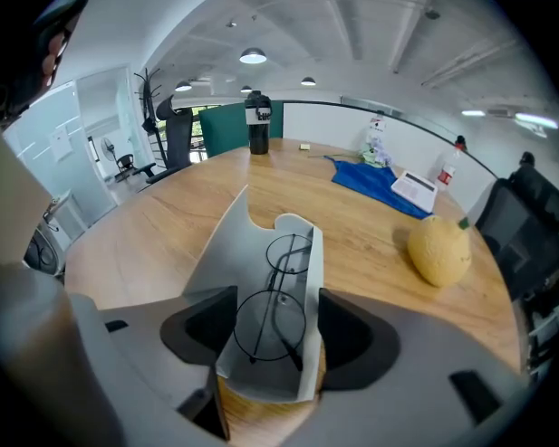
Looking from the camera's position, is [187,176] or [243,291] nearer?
[243,291]

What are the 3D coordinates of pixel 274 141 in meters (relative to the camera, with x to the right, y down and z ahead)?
(-0.022, -0.422, 0.649)

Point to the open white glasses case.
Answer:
(223,252)

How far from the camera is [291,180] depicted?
301 mm

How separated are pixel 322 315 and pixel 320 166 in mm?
388

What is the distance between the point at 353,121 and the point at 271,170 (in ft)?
1.734

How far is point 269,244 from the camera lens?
16.3cm

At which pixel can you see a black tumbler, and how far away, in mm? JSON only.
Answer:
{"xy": [257, 121], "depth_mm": 374}

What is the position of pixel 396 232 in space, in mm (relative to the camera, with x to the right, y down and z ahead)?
(191, 14, 187)

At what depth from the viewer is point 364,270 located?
0.459ft

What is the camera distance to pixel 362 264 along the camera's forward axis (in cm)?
14.5

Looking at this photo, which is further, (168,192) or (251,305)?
(168,192)

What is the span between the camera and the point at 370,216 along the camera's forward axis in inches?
8.41

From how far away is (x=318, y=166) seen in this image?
382 millimetres

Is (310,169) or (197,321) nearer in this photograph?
(197,321)

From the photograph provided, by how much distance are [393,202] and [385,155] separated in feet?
0.819

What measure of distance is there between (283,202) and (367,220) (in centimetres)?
14.5

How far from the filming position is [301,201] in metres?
0.238

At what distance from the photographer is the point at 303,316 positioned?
105mm
